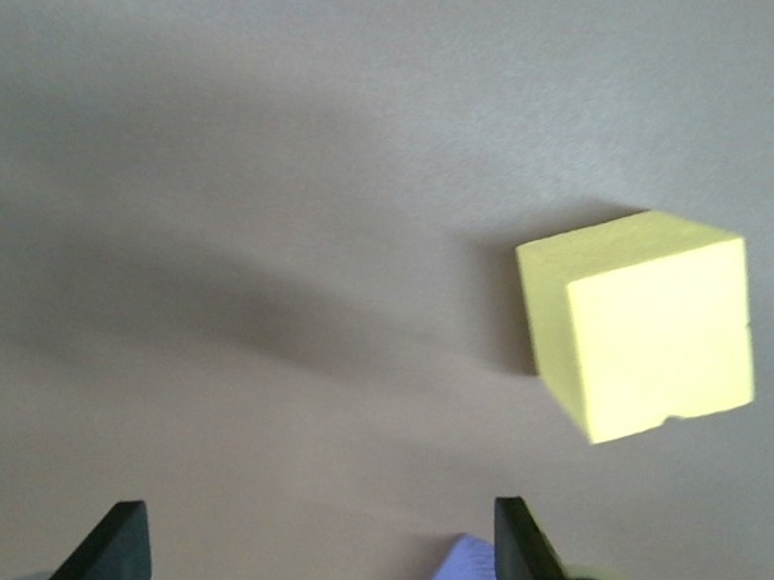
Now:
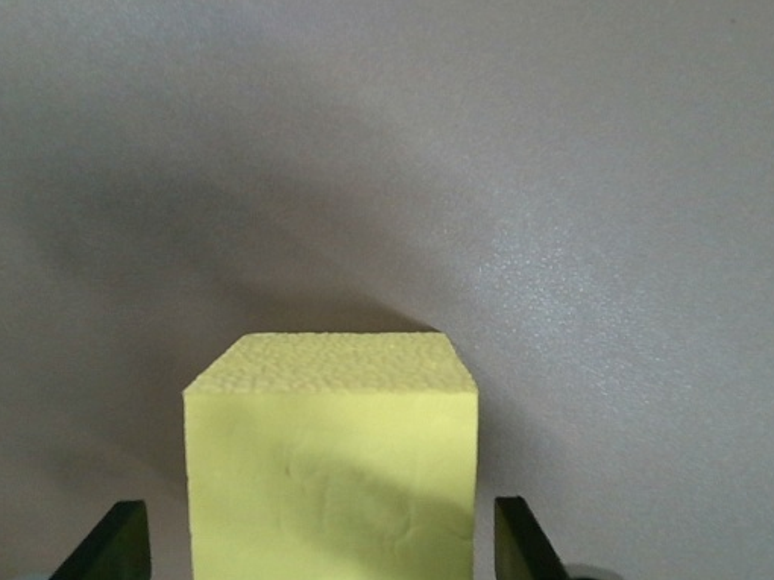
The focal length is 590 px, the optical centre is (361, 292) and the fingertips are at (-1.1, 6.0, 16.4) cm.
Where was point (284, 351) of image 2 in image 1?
[573, 247]
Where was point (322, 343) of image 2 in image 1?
[586, 238]
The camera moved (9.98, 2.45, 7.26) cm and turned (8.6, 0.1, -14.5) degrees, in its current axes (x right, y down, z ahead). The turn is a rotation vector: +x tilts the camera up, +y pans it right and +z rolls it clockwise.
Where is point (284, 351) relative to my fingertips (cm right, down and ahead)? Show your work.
Match in image 1: (573, 247)
Lens distortion: small
With the camera's turn undone = (573, 247) rotated by (-8.6, -0.1, 14.5) degrees = (567, 390)
Shift in x = 567 - 284 = 283 px
Pixels from centre = 567 - 361 = 206 px
Depth = (focal length × move right - pixels from centre × move ahead) / shift = (590 × 9.98 - 206 × 7.26) / 283 = (5888.2 - 1495.56) / 283 = 4392.64 / 283 = 15.5 cm
Right of the camera = (x - centre x) × depth / focal length = (284 - 361) × 15.5 / 590 = -2.0 cm
Down from the camera = (y - centre y) × depth / focal length = (351 - 292) × 15.5 / 590 = 1.6 cm
Offset = (right, down, depth) - fingertips = (-2.0, 1.6, 15.5) - (-1.1, 6.0, 16.4) = (-0.9, -4.4, -0.9) cm
Would closing now pinch that exact spot? no
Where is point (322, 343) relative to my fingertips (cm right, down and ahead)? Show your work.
Match in image 1: (586, 238)
Lens distortion: small
With the camera's turn undone = (586, 238) rotated by (-8.6, -0.1, 14.5) degrees = (581, 384)
Shift in x = 581 - 322 = 259 px
Pixels from centre = 581 - 361 = 220 px
Depth = (focal length × move right - pixels from centre × move ahead) / shift = (590 × 9.98 - 220 × 7.26) / 259 = (5888.2 - 1597.2) / 259 = 4291 / 259 = 16.6 cm
Right of the camera = (x - centre x) × depth / focal length = (322 - 361) × 16.6 / 590 = -1.1 cm
Down from the camera = (y - centre y) × depth / focal length = (343 - 292) × 16.6 / 590 = 1.4 cm
Offset = (right, down, depth) - fingertips = (-1.1, 1.4, 16.6) - (-1.1, 6.0, 16.4) = (0.0, -4.6, 0.2) cm
Would closing now pinch that exact spot? no
